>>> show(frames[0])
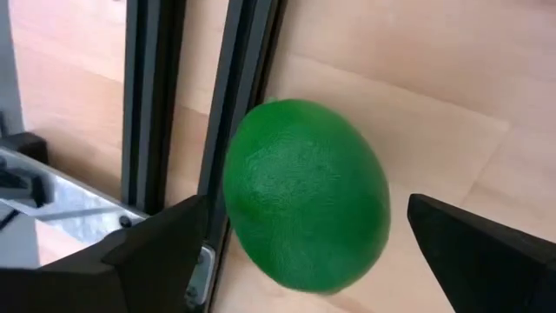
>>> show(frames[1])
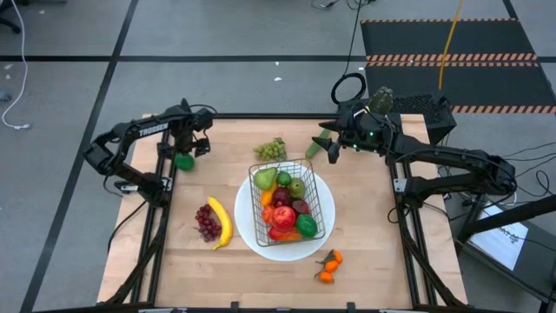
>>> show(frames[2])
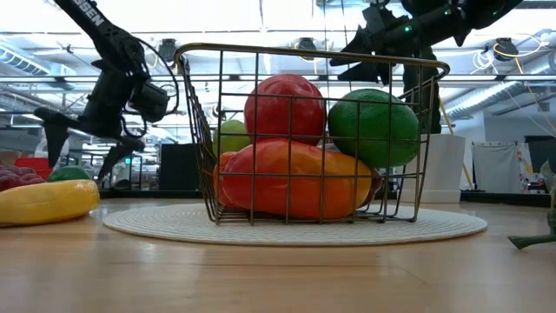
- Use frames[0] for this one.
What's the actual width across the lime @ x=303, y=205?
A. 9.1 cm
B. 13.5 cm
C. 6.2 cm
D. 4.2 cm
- C.
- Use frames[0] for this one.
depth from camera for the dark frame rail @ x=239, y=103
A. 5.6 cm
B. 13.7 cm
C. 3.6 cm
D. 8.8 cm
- B.
